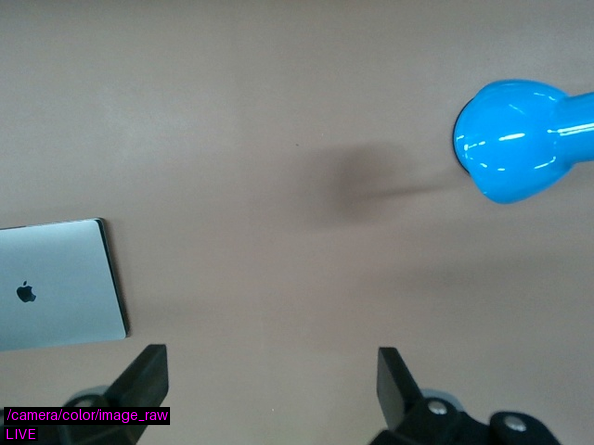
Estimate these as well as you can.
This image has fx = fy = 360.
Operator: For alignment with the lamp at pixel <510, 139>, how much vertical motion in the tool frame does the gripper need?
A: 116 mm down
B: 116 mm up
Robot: B: 116 mm up
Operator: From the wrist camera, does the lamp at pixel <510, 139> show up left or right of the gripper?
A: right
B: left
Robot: A: right
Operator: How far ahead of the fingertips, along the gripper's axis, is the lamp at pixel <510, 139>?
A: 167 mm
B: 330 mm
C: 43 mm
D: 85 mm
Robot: A: 167 mm
